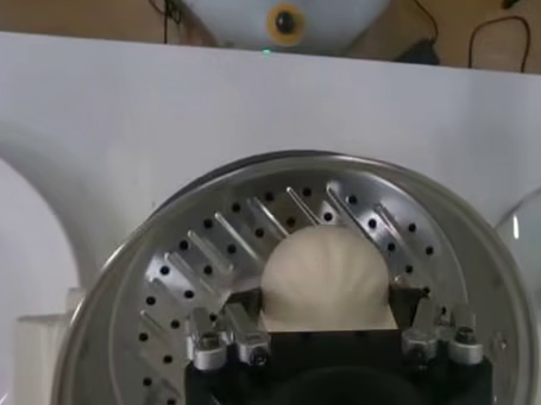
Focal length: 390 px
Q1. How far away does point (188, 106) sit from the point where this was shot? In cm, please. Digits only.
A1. 41.9

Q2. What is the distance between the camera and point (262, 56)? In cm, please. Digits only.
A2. 41.7

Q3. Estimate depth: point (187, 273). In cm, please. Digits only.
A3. 28.9

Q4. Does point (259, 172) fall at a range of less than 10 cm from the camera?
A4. No

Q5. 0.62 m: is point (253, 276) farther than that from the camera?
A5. No

